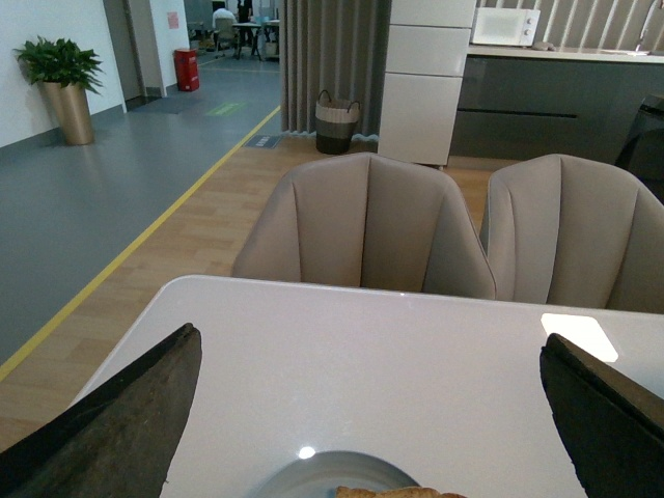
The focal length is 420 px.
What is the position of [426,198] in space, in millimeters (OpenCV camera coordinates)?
(183, -107, 791)

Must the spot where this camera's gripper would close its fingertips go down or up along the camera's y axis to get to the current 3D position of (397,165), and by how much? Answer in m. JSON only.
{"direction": "up", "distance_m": 0.195}

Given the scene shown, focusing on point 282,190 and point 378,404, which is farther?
point 282,190

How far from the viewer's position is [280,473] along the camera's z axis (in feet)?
1.366

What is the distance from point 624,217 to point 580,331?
1.090 feet

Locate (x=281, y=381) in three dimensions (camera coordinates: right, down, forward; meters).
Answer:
(-0.067, 0.170, 0.557)

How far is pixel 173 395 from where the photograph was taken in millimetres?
85

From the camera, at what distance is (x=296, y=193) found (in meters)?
0.794

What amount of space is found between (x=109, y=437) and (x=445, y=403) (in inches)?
20.77

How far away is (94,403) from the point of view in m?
0.071

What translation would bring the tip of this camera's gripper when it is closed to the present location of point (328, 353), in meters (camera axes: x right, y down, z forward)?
(-0.013, 0.122, 0.504)

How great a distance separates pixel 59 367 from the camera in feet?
4.855

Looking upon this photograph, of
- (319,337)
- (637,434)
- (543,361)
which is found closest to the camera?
(637,434)

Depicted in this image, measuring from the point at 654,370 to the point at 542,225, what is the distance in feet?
1.102

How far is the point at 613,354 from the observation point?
24.63 inches

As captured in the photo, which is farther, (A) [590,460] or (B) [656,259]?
(B) [656,259]

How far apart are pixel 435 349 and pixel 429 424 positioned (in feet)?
0.464

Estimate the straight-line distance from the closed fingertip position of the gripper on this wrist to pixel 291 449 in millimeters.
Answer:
417

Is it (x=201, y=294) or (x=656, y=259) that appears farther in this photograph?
(x=656, y=259)

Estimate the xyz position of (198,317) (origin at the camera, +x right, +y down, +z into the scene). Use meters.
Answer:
(-0.214, 0.102, 0.667)

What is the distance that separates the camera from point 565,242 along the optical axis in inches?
33.78

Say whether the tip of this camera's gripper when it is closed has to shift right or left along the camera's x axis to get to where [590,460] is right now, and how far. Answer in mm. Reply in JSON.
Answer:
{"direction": "right", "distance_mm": 43}

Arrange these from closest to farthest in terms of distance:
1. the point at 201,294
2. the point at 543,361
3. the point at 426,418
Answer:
the point at 543,361 < the point at 426,418 < the point at 201,294

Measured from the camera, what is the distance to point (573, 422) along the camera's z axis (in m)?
0.086

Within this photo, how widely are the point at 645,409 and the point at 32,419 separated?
1.659 metres

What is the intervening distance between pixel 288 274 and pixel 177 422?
730 millimetres

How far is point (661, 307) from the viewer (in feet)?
2.778
